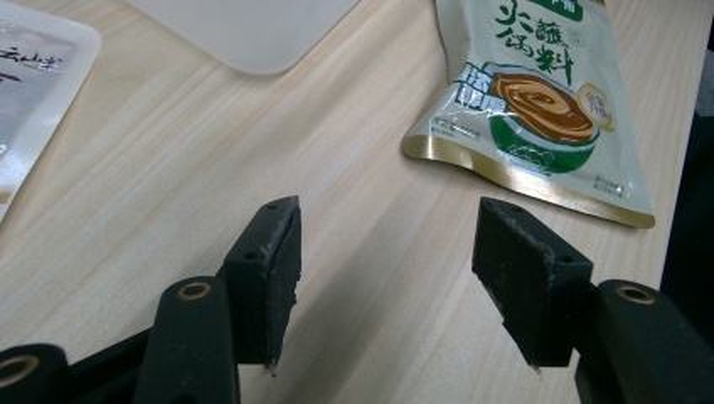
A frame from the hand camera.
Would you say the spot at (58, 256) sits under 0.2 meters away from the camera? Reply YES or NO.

YES

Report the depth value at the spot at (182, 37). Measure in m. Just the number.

0.167

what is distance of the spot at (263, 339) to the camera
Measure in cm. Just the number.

7.1

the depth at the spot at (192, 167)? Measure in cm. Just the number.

14.3

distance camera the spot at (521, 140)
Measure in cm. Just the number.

16.8

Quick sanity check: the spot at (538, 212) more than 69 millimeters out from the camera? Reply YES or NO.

YES

